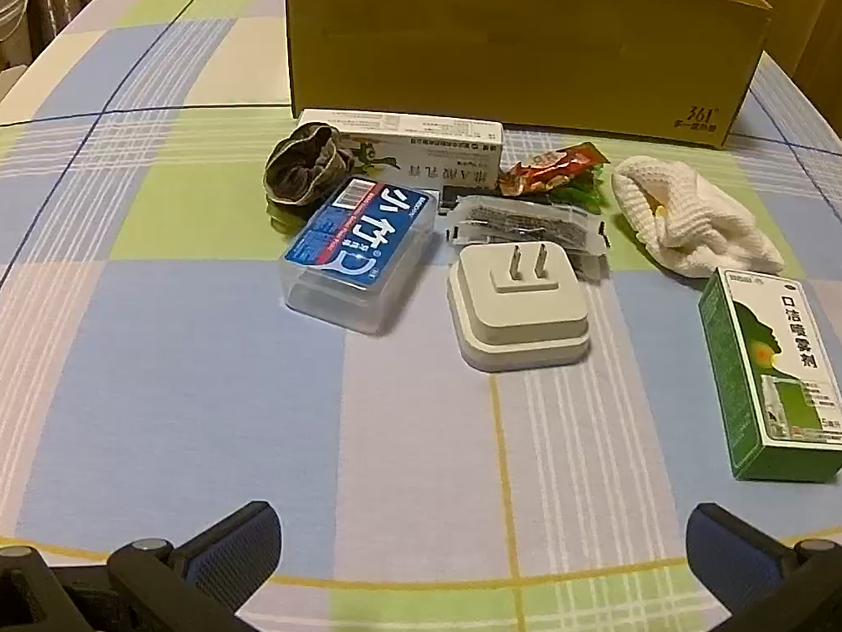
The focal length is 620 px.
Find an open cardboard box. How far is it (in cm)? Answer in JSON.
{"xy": [517, 46], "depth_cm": 37.9}
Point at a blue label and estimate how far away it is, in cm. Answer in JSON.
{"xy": [359, 250], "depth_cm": 29.4}
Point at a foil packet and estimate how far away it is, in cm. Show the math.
Location: (521, 221)
Opposite edges: (446, 218), (605, 231)
Apparent size = sqrt((605 - 446)^2 + (231 - 218)^2) = 160 px
Real size: about 9.0 cm
Depth = focal length * real size / apparent size = 620 * 9.0 / 160 = 34.9 cm
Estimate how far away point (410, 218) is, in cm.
31.4
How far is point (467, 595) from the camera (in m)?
0.230
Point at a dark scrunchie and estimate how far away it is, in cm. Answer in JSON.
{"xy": [301, 171], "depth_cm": 31.8}
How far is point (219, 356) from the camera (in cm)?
28.3
